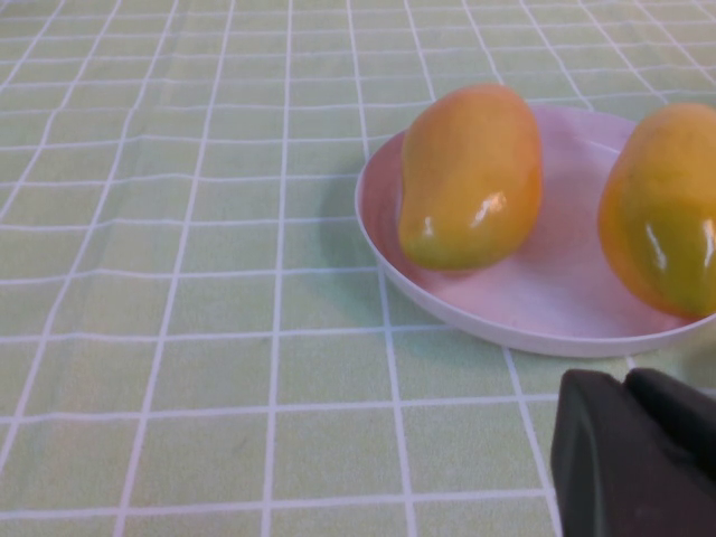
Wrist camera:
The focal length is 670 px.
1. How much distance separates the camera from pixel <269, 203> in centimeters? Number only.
35.8
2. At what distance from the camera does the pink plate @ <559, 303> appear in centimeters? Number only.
29.5
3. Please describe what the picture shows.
Two orange-yellow, mango-like fruits rest on a pink plate atop a green surface with a white grid pattern, with part of a dark gripper visible at the lower right.
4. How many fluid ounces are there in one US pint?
16 fluid ounces
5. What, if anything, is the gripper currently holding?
Nothing
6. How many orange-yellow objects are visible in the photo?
Two
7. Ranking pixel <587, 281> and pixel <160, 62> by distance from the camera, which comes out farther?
pixel <160, 62>
